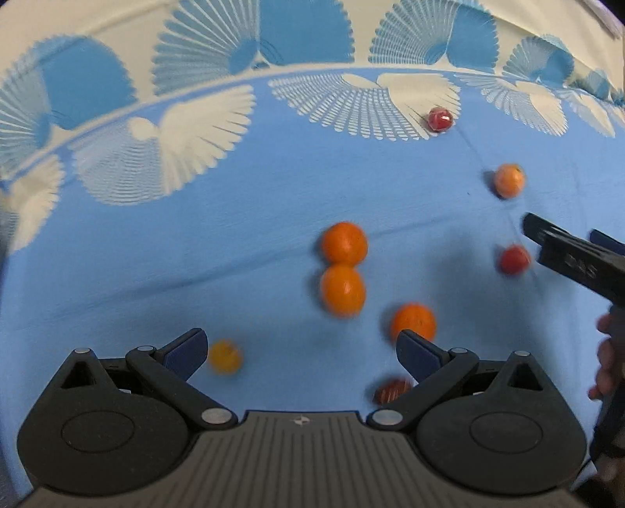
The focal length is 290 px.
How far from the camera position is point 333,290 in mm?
212

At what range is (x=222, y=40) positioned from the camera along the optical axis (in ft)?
0.91

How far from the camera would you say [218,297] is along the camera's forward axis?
238 millimetres

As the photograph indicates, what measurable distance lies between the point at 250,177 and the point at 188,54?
0.653 ft

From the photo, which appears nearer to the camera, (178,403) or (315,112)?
(178,403)

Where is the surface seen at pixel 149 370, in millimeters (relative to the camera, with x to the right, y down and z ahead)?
(-48, 34, 77)

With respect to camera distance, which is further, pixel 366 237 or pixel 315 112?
pixel 315 112

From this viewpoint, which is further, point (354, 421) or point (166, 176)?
point (166, 176)

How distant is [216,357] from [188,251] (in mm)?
104

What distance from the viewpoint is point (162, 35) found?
243mm

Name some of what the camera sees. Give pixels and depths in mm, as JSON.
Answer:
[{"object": "dark red fruit", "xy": [390, 390], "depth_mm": 190}, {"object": "blue cloth", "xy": [195, 254], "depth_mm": 254}, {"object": "yellow fruit", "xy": [224, 355], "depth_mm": 207}, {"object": "light orange fruit", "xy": [508, 180], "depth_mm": 245}]

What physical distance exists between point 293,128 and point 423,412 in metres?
0.32

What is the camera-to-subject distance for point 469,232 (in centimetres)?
24.9

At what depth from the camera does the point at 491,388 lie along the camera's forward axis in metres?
0.06

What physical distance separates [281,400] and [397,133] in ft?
0.99

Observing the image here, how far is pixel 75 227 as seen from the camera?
0.28 m

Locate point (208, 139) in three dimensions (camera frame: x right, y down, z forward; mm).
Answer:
(-113, -143, 309)

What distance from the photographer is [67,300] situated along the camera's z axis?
23.9 cm
